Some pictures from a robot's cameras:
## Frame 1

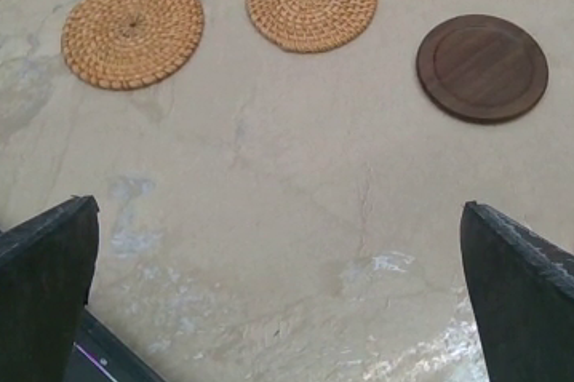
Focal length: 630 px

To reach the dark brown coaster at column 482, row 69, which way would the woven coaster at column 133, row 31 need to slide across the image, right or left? right
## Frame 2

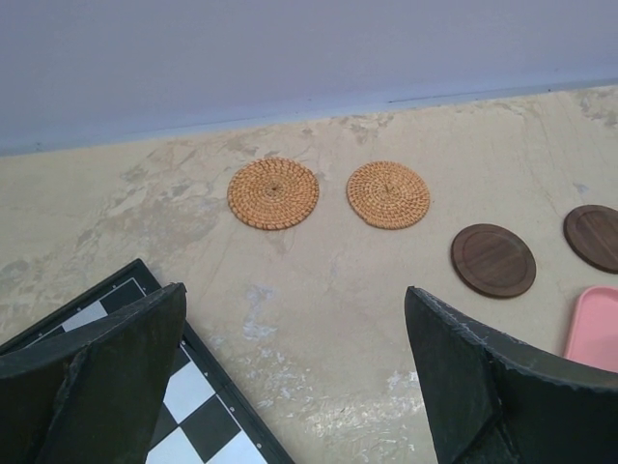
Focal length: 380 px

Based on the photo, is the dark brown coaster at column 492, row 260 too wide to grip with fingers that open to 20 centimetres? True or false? false
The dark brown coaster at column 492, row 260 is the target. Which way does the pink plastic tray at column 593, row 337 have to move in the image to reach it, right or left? left
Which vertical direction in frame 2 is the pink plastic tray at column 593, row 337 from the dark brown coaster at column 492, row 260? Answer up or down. down
